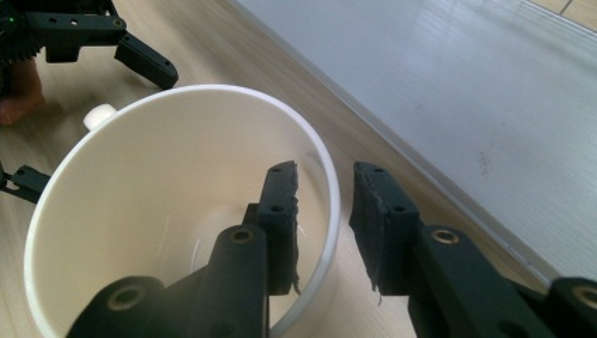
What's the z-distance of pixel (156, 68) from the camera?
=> 20.5 cm
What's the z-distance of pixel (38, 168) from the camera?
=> 19.7 cm
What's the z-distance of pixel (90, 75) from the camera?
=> 23.7 cm
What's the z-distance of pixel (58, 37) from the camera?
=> 17.2 cm
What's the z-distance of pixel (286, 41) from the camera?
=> 21.7 cm
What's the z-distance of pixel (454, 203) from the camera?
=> 16.3 cm
